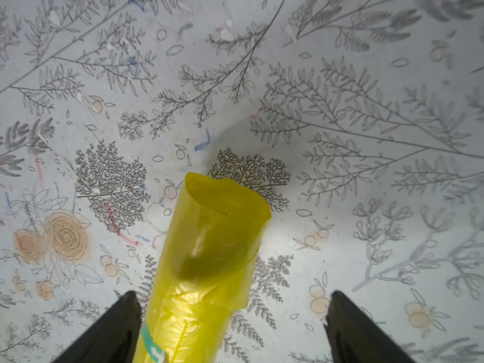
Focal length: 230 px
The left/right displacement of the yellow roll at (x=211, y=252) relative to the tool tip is 1 centimetre to the left.
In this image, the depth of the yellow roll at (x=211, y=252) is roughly 10 centimetres.
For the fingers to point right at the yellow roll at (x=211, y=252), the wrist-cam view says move up.
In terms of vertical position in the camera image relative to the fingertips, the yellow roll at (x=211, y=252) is further up.
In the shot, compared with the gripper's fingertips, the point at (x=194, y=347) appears lower.
